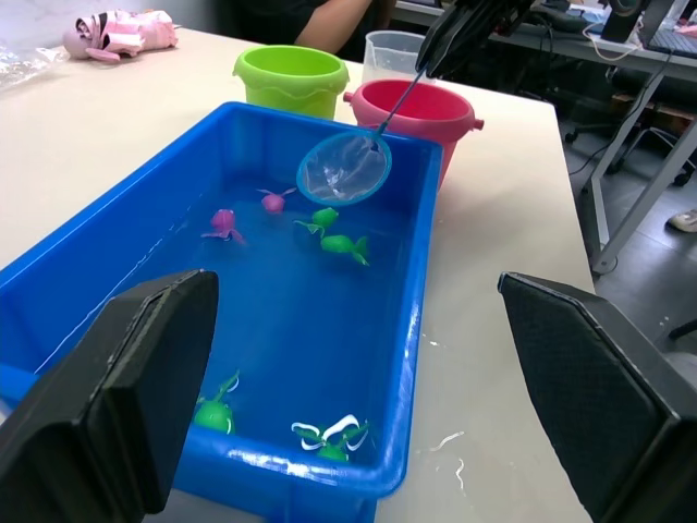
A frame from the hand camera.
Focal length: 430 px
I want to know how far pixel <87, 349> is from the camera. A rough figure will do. 6 cm
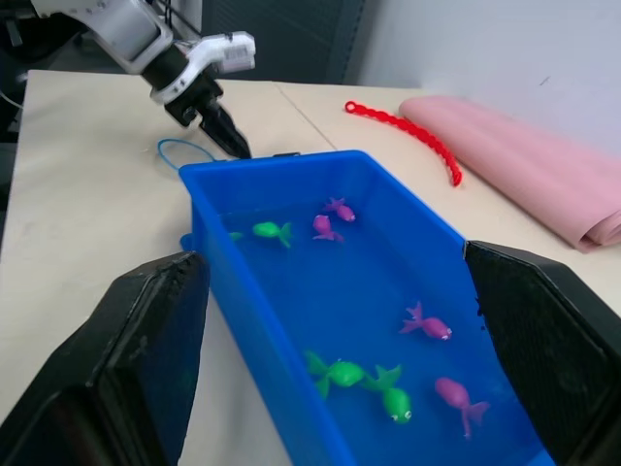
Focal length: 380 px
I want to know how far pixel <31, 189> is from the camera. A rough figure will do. 37 cm
